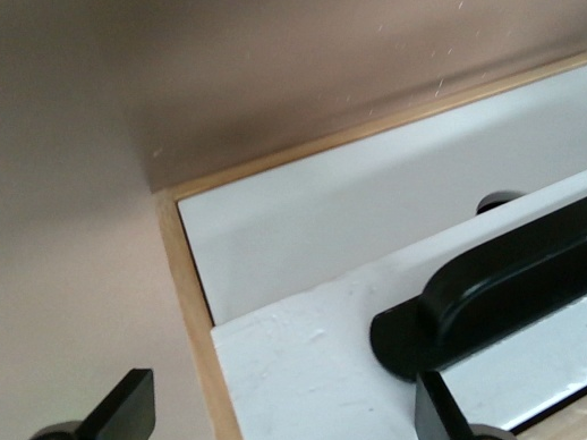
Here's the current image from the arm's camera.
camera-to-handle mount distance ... 19 centimetres
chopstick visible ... No
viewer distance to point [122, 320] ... 32 centimetres
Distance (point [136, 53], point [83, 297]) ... 17 centimetres
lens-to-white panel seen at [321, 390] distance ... 18 centimetres
